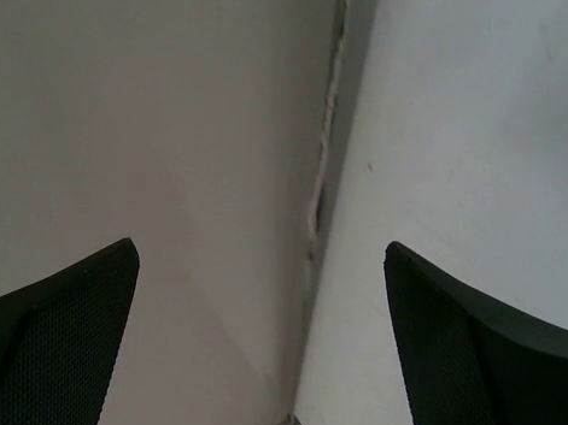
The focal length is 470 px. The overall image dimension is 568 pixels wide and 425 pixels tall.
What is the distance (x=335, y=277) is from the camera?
1.352 feet

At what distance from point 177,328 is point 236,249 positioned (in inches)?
3.73

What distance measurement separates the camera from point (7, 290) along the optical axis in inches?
10.41

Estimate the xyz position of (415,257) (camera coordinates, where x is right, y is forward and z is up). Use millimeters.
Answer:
(36, 129, -12)

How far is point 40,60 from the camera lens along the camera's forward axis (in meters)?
0.186

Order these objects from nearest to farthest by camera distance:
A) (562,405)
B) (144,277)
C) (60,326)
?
(562,405) < (60,326) < (144,277)

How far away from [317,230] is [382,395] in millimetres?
168

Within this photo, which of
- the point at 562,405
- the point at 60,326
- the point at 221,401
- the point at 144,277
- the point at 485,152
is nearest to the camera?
the point at 562,405

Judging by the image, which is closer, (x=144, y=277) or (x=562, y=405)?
(x=562, y=405)

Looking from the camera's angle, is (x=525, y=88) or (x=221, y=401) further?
(x=221, y=401)

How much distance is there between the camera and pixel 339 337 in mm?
467

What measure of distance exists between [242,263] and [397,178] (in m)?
0.164

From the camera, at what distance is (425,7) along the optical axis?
202 mm

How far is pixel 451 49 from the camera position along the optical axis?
199mm

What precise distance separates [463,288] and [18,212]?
0.214 meters

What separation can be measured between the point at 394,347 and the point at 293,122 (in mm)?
195

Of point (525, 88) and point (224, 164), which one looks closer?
point (525, 88)

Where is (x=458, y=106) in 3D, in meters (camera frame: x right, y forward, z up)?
(0.078, 0.209, 0.047)

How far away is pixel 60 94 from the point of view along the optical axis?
0.200m

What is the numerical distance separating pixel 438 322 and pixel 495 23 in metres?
0.130

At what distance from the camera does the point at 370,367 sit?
1.410ft

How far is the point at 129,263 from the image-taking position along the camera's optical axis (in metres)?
0.143

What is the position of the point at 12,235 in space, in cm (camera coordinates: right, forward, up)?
(-13.9, 23.9, -1.2)
